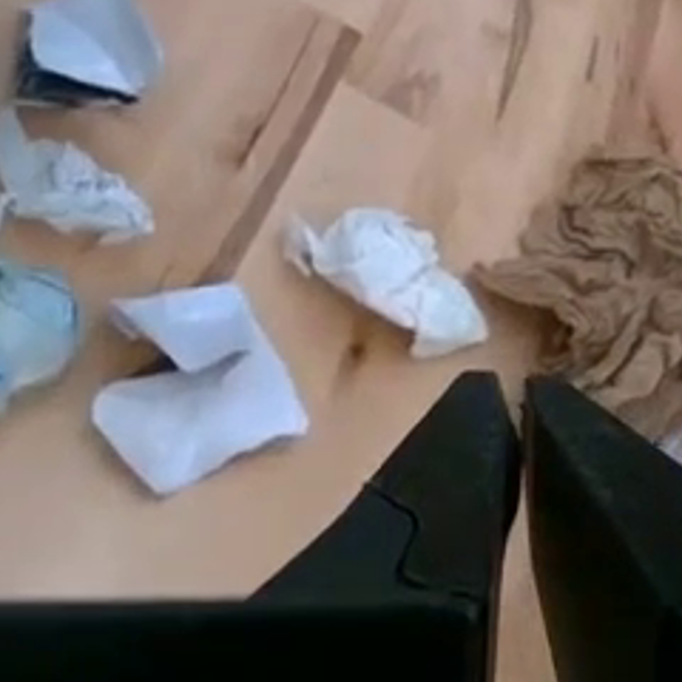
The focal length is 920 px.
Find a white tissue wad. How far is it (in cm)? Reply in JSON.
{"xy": [183, 419], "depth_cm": 28.4}
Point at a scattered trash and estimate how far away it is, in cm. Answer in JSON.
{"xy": [1, 342], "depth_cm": 25.1}
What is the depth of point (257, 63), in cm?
37.6
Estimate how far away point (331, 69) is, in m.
0.390
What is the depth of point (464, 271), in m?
0.368
